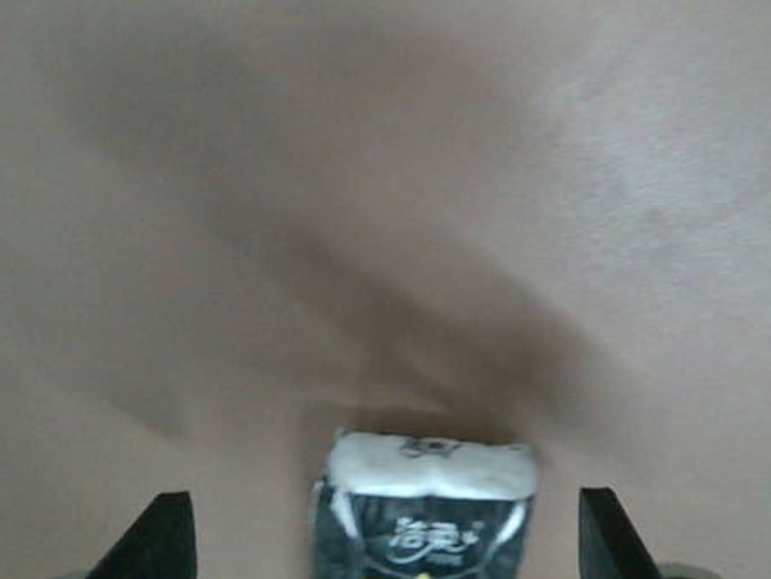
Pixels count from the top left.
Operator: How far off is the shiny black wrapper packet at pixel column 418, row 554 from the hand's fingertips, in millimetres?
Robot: Distance is 14 mm.
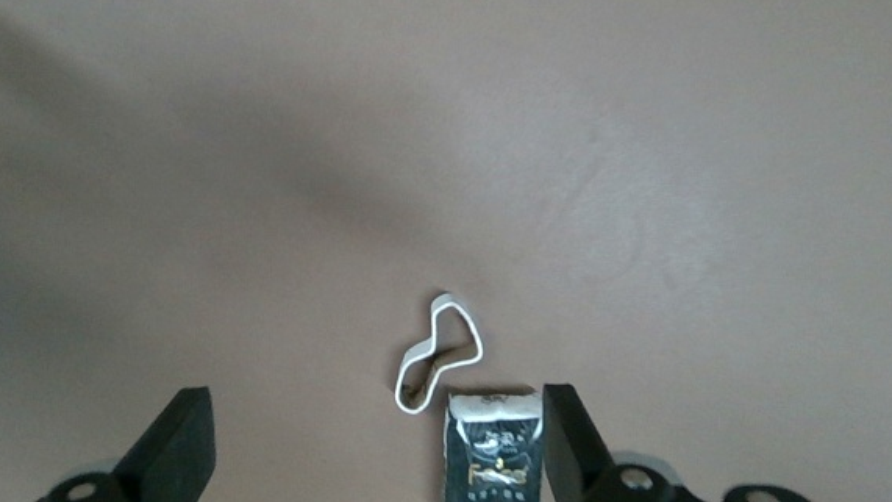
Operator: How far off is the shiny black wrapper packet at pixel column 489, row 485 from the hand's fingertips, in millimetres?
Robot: Distance is 185 mm.
